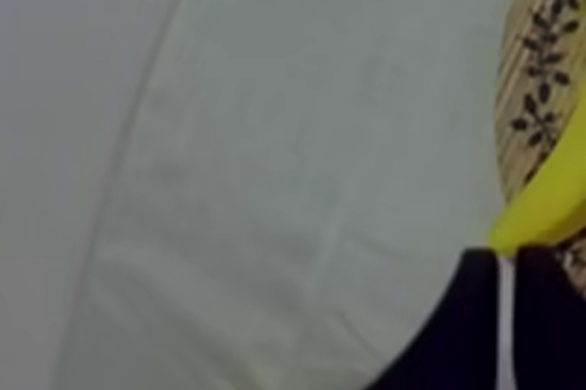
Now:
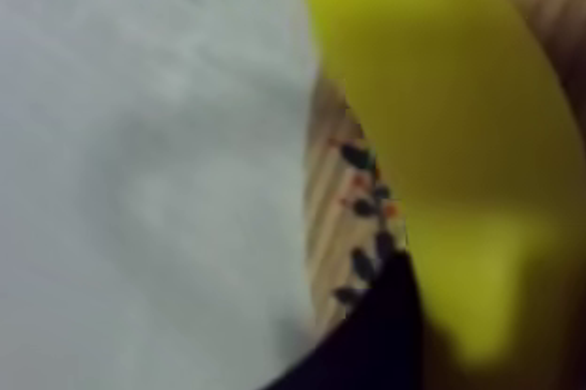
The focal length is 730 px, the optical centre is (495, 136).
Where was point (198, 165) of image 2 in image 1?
[422, 81]
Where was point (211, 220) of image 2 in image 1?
[427, 113]
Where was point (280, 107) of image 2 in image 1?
[481, 40]
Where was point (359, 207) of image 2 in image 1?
[531, 71]
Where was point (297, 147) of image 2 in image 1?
[490, 59]
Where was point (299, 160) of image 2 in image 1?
[491, 66]
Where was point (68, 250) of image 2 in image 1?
[305, 158]
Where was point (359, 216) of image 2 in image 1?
[531, 76]
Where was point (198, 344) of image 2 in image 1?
[404, 199]
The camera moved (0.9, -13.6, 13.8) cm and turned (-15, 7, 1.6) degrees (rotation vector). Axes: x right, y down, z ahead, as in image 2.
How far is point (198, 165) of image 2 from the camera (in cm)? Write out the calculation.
Match in image 1: (422, 81)
Lens distortion: too large to triangulate
Depth: about 22.1 cm
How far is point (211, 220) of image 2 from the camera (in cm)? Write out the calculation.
Match in image 1: (427, 113)
Lens distortion: too large to triangulate
Depth: about 22.1 cm
